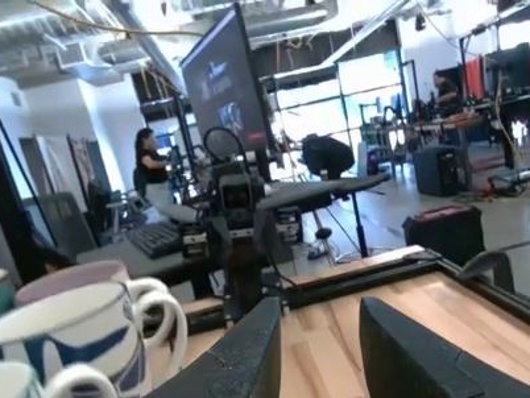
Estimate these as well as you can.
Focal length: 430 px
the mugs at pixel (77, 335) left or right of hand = left
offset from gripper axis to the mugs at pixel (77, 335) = 12.3 cm to the left, 7.4 cm down
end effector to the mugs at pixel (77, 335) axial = 10.2 cm
